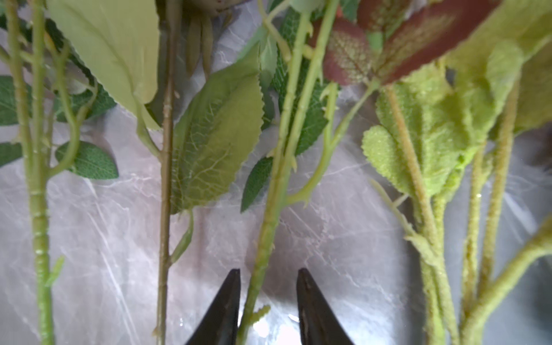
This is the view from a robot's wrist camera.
<question>Give me the direct distance from the spot at pixel (493, 37) to the spot at pixel (119, 223). [centimetres]</question>
<answer>20.2 cm</answer>
<question>Report the point-to-point distance between the spot at pixel (185, 269) and the spot at pixel (299, 159). [centimetres]</question>
<answer>8.9 cm</answer>
<question>How far back from the lens is the spot at pixel (185, 269), in centimetres?</question>
<answer>11.3 cm</answer>
